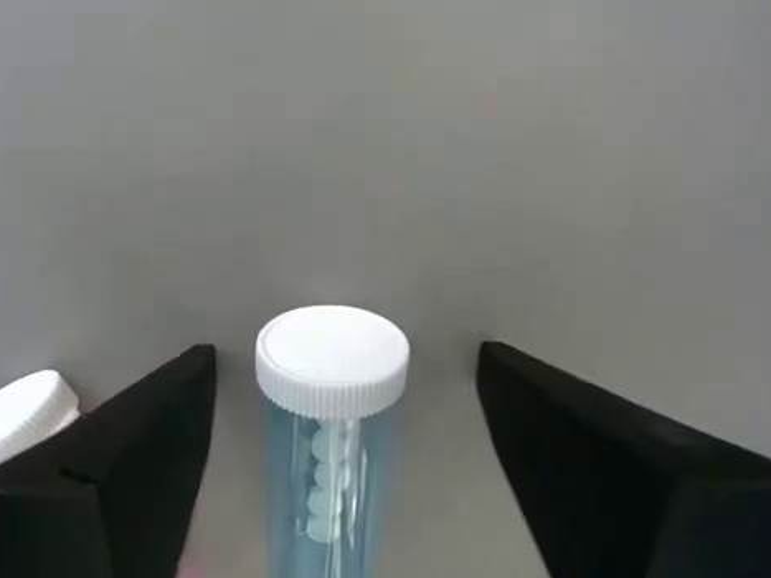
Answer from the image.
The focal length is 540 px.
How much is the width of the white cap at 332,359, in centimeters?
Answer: roughly 2.5 cm
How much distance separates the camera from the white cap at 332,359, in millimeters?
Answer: roughly 87 mm
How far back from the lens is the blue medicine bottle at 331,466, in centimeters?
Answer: roughly 10.1 cm
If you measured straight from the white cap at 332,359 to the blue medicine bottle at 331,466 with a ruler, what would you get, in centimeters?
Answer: roughly 2.6 cm
